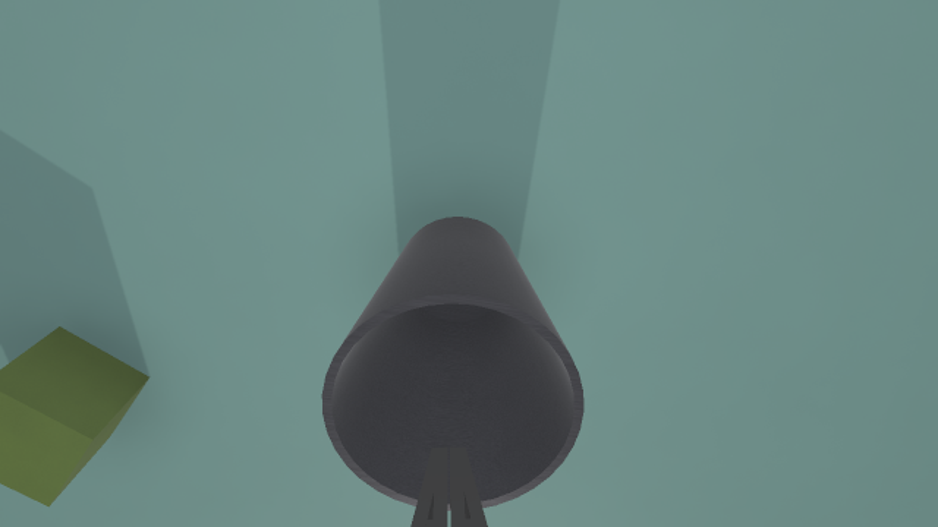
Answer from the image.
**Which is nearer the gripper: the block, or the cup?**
the cup

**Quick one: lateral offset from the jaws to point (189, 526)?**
left: 6.1 inches

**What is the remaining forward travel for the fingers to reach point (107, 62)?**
5.4 inches

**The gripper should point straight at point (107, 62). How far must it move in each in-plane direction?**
left: 5.6 inches and up: 3.6 inches

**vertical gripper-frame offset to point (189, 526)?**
down: 6.6 inches

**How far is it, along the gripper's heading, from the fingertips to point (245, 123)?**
5.3 inches

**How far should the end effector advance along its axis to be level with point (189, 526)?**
5.4 inches

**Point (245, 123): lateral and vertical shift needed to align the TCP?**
left: 3.4 inches and up: 2.6 inches

